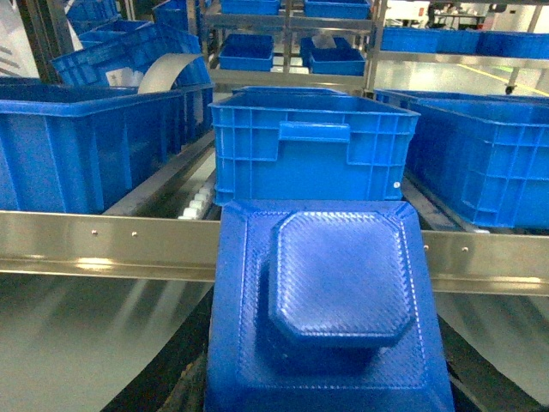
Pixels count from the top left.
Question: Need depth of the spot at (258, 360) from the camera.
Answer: 6.2 cm

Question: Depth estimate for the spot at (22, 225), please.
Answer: 48.3 cm

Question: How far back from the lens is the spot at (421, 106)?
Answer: 75.1 cm

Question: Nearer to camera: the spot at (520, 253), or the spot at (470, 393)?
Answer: the spot at (470, 393)

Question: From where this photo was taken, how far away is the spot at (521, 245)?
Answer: 49.1 cm

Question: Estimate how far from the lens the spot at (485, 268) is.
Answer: 50.7 cm

